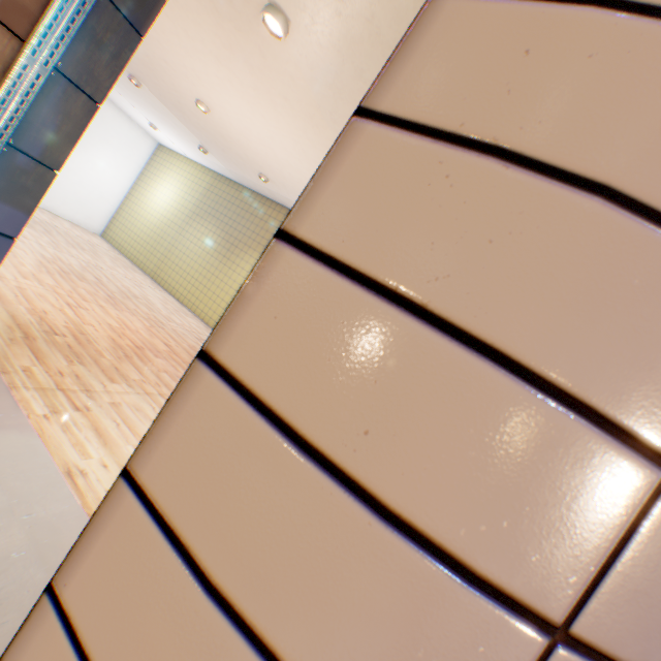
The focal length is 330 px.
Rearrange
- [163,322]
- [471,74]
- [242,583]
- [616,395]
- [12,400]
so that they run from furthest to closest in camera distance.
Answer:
[163,322] → [12,400] → [471,74] → [242,583] → [616,395]

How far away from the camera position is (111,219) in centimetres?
1331

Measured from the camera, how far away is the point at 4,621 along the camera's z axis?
1.67 metres

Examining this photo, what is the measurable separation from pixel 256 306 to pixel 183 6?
5435mm

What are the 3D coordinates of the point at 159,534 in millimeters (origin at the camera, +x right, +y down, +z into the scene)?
(-306, 365, 592)

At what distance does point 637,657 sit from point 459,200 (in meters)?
0.73

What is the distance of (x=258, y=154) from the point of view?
7.30 metres

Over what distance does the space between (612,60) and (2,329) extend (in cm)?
543

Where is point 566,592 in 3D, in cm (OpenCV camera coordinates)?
(33, 36, 46)

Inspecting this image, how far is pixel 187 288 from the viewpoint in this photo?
11.0 metres

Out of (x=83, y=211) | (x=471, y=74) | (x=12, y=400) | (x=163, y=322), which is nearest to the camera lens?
(x=471, y=74)

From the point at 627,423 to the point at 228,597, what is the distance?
64 cm

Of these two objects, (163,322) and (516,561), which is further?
(163,322)

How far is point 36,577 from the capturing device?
1910 millimetres

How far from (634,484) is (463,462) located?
230 mm

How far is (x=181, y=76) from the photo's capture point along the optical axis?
598 centimetres

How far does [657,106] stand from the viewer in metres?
0.47

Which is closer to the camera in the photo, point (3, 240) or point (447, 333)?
point (447, 333)

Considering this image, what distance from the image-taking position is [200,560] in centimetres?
55

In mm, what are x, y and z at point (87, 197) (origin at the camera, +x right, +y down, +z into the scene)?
(-9073, -4951, 12328)

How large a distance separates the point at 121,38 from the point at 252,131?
4449mm

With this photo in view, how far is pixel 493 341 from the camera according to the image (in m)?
0.48

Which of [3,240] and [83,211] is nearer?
[3,240]
